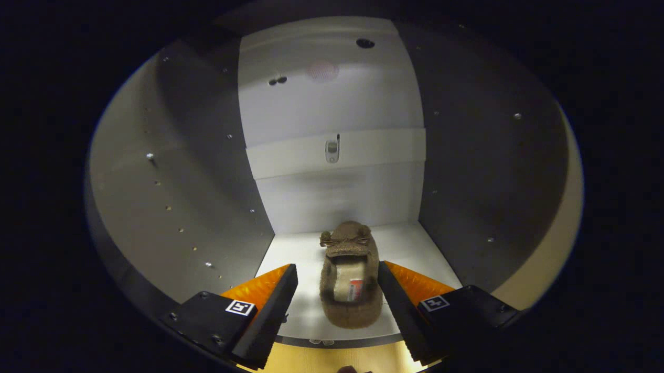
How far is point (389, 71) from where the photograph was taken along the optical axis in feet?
0.779

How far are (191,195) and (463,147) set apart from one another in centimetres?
36.1

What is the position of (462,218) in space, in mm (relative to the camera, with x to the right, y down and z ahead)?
(194, 52, 199)

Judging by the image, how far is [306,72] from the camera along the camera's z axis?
24.7cm

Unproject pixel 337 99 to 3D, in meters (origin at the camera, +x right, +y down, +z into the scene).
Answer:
(0.009, -0.177, 0.269)

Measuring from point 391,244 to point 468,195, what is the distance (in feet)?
0.621

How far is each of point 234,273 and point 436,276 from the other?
12.86 inches

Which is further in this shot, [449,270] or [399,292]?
[449,270]

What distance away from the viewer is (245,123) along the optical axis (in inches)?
11.33

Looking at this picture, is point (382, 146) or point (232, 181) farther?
point (382, 146)

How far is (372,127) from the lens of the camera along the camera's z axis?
0.287m

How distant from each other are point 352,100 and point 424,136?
15.5cm

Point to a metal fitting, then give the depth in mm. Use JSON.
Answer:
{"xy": [332, 150], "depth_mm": 308}

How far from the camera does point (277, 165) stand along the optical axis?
321mm

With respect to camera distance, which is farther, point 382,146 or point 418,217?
point 418,217

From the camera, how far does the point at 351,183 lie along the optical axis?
1.098 ft

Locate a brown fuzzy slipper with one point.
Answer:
(349, 282)

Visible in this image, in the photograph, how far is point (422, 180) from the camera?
1.068 feet

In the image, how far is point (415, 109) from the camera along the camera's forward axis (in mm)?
265
